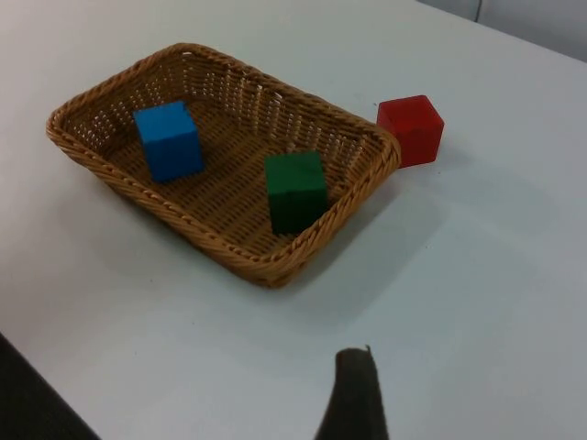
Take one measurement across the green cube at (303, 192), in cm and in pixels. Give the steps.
True size ≈ 4.9 cm
Edge pixels: (267, 196), (327, 190)
Size in the image = √((327 - 267)² + (196 - 190)²) = 60 px
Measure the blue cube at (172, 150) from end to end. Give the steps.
True size ≈ 6.8 cm
Edge pixels: (160, 105), (180, 176)
Size in the image = √((180 - 160)² + (176 - 105)²) = 74 px
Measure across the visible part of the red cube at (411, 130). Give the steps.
True size ≈ 6.7 cm
Edge pixels: (405, 98), (419, 164)
Size in the image = √((419 - 405)² + (164 - 98)²) = 67 px
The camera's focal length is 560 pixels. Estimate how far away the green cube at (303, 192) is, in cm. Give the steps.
Depth = focal length × true size / size in the image = 560 × 4.9 / 60 = 45.7 cm
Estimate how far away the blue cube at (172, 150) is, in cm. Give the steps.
Depth = focal length × true size / size in the image = 560 × 6.8 / 74 = 51.5 cm
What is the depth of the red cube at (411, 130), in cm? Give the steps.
Depth = focal length × true size / size in the image = 560 × 6.7 / 67 = 56.0 cm
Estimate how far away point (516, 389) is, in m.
0.405
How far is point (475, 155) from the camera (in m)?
0.574
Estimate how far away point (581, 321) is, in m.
0.442
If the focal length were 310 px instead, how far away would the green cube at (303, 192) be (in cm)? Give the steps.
Depth = focal length × true size / size in the image = 310 × 4.9 / 60 = 25.3 cm
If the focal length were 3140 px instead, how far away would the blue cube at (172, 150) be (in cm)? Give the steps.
Depth = focal length × true size / size in the image = 3140 × 6.8 / 74 = 288.5 cm
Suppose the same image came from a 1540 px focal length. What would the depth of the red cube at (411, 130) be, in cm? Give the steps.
Depth = focal length × true size / size in the image = 1540 × 6.7 / 67 = 154.0 cm
